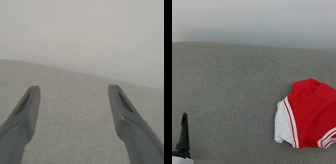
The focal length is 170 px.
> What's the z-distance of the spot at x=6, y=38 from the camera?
Its depth is about 60.1 centimeters.
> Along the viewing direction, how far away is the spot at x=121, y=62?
I'd say 64.7 centimeters.
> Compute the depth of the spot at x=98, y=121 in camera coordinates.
32.1 centimeters from the camera.
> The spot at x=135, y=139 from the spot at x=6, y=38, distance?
The distance is about 63.3 centimeters.
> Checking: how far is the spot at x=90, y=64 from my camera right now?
Around 65.5 centimeters.
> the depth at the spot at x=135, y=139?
7.1 centimeters, roughly.
